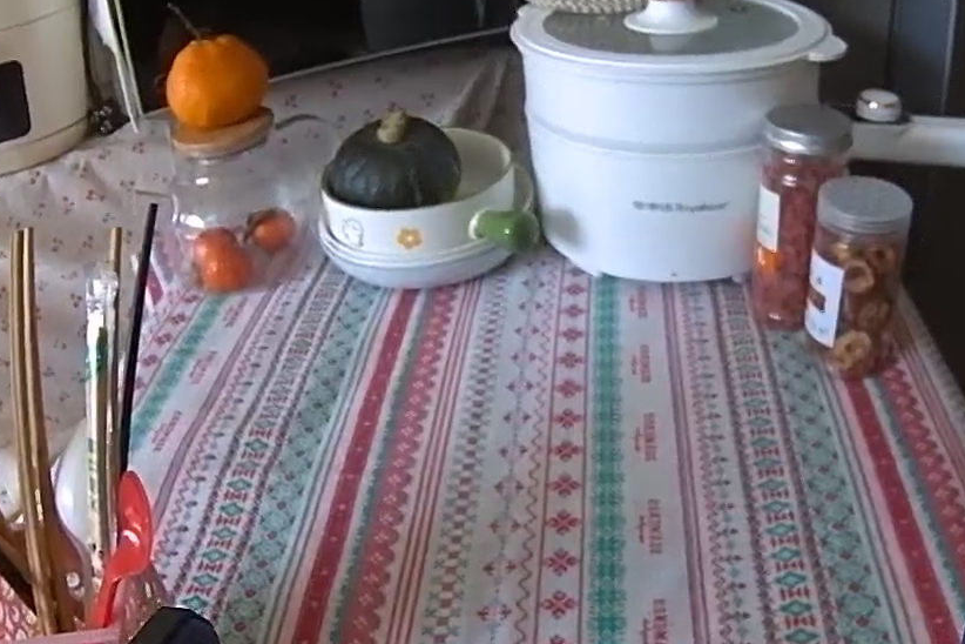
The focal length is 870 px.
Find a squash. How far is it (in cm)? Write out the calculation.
Pixel: (405, 201)
Edge pixels: (331, 160), (460, 160)
Size in the image = 460 − 331 = 129 px
Real size ≈ 10.0 cm
Depth = focal length × real size ÷ size in the image = 870 × 10.0 ÷ 129 = 67.4 cm
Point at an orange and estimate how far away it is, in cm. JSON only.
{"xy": [217, 82], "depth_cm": 59.8}
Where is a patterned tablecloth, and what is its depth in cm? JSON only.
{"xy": [593, 611], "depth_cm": 41.4}
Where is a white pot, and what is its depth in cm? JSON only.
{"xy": [662, 140], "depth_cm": 57.0}
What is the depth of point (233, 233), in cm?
67.4
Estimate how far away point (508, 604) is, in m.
0.419
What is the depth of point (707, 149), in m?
0.572
